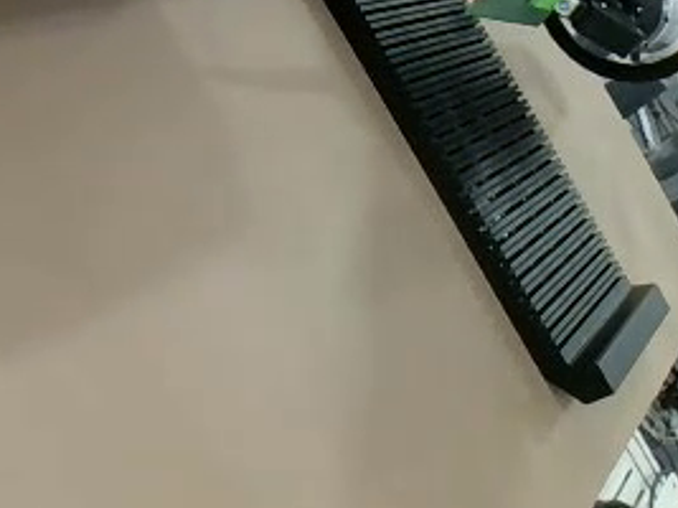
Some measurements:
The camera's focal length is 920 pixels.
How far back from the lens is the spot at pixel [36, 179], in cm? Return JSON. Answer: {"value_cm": 45.7}
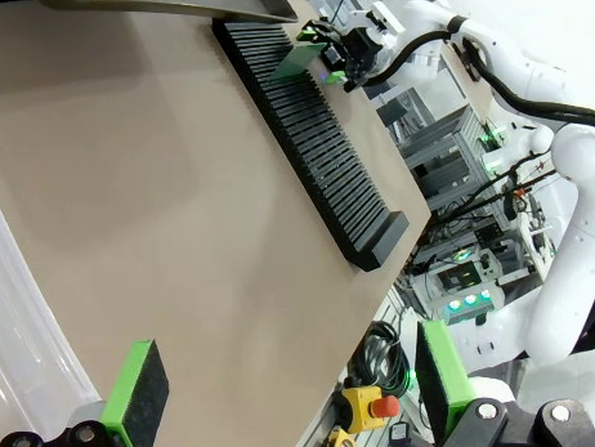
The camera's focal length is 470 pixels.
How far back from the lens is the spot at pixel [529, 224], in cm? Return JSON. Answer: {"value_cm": 254.8}
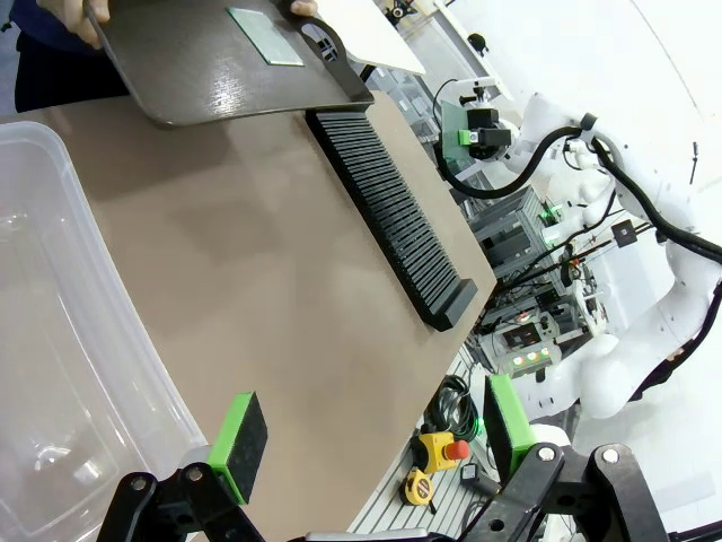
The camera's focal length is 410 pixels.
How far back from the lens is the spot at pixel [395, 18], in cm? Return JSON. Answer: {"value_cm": 157.3}
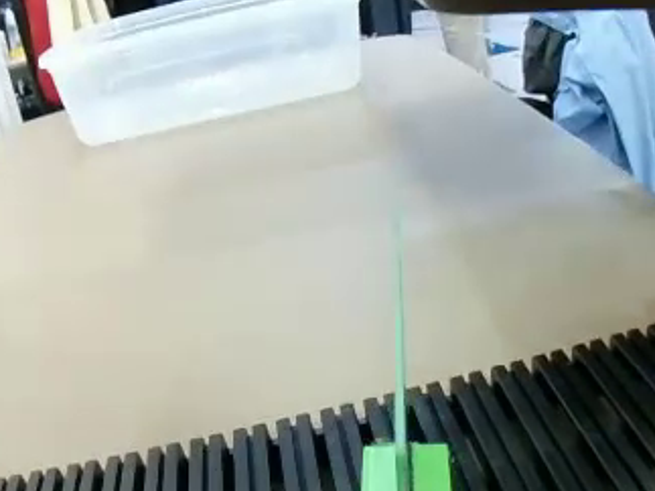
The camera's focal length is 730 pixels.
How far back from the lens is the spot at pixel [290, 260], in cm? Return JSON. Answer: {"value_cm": 40.5}
